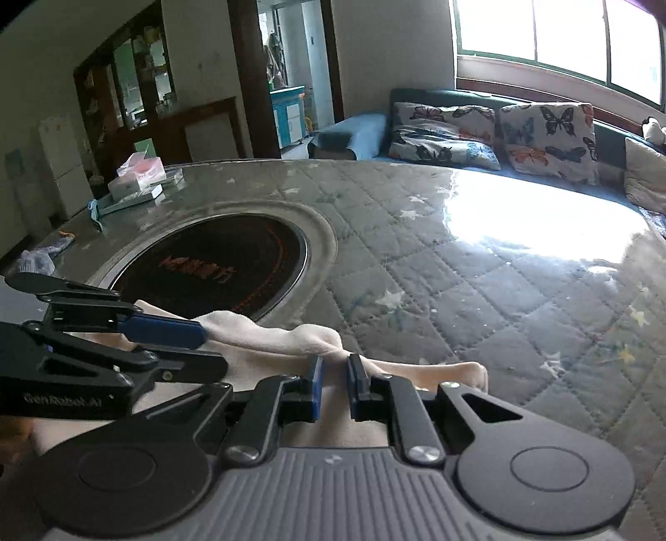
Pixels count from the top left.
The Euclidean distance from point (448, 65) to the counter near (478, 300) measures 2022 mm.
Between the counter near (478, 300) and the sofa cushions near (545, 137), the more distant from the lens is the sofa cushions.
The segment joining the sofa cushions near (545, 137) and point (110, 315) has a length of 1972 mm.
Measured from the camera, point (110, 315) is 157 mm away.
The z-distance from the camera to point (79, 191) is 3019 mm.
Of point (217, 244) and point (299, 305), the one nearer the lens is point (299, 305).
